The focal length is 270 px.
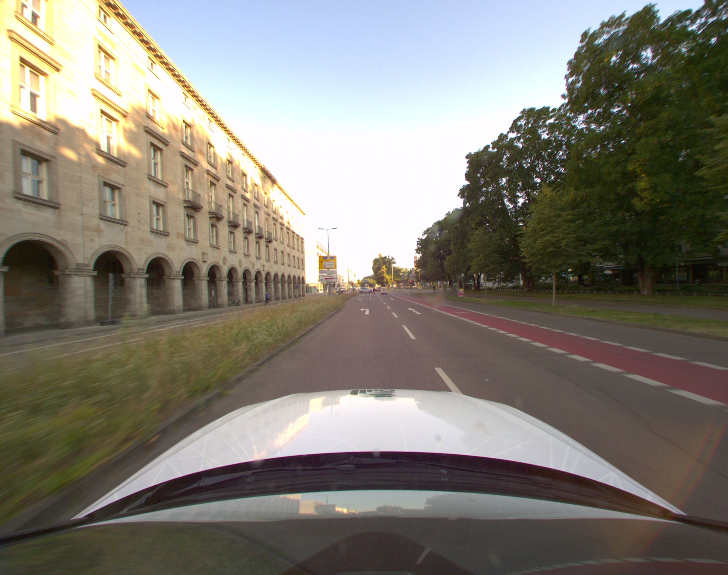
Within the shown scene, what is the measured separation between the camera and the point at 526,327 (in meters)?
9.77

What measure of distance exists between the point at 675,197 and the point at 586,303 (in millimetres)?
7102

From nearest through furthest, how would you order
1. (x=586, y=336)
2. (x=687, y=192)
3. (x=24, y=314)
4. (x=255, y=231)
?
(x=586, y=336), (x=687, y=192), (x=24, y=314), (x=255, y=231)

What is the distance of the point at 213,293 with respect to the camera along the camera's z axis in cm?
3334

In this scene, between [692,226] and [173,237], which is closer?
[692,226]

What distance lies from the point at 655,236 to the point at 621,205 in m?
3.72

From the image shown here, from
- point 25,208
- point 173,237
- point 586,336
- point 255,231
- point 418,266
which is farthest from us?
point 418,266

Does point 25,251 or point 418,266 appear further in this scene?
point 418,266

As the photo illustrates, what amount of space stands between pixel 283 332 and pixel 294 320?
89 centimetres

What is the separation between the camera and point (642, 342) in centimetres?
709

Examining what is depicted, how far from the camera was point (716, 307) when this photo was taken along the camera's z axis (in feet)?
39.5

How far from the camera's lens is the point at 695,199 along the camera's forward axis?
1430 centimetres

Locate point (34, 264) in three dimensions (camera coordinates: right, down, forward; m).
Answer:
(-19.33, -1.22, 15.74)

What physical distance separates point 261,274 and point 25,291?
25.1m

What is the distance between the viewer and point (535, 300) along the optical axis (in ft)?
74.6

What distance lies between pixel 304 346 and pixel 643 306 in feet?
59.9

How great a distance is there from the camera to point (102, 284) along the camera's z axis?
1976cm

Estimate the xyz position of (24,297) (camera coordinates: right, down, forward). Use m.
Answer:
(-19.28, 0.64, 15.25)

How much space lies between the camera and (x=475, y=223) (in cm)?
2845

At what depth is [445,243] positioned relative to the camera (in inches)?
1738

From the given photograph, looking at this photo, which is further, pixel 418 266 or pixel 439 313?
pixel 418 266

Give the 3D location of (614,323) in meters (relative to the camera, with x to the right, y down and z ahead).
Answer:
(9.60, 1.45, 10.67)

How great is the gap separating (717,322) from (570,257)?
23.7ft
